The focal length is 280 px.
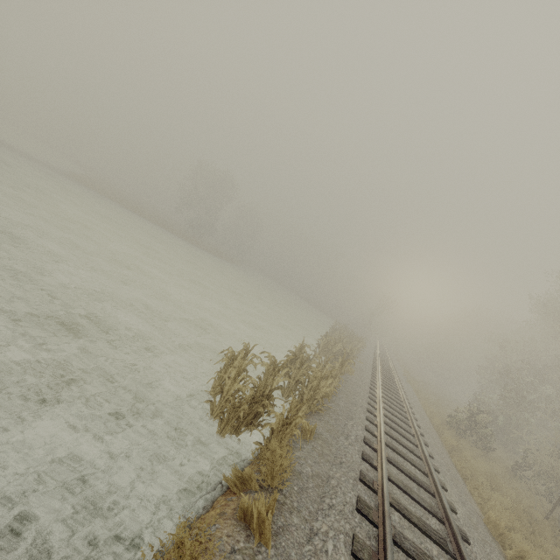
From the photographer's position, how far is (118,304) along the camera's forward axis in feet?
30.8

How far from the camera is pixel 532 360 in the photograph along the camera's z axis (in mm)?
24078

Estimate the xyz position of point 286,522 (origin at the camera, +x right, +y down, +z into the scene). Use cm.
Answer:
(9, 345, 398)

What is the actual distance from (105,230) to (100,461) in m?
17.8

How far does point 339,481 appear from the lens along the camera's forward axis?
17.9ft

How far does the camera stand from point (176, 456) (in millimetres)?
5023

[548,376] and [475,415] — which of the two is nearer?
[475,415]

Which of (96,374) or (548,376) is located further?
(548,376)

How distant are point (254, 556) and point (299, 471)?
2068mm

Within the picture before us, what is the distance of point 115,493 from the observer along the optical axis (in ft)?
12.8

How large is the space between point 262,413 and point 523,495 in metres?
14.8

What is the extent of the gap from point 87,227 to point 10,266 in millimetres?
9903

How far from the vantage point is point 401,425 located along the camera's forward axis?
35.8ft

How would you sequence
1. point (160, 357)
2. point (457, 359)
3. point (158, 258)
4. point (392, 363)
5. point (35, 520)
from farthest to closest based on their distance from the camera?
1. point (457, 359)
2. point (392, 363)
3. point (158, 258)
4. point (160, 357)
5. point (35, 520)

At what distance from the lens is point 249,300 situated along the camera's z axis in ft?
80.5

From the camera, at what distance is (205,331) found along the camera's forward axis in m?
11.6

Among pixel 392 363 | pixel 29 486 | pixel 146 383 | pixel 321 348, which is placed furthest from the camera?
pixel 392 363

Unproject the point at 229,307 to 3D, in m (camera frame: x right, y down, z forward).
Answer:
(-3.23, 1.77, 18.00)

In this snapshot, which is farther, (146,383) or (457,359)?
(457,359)

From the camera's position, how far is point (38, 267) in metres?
8.59
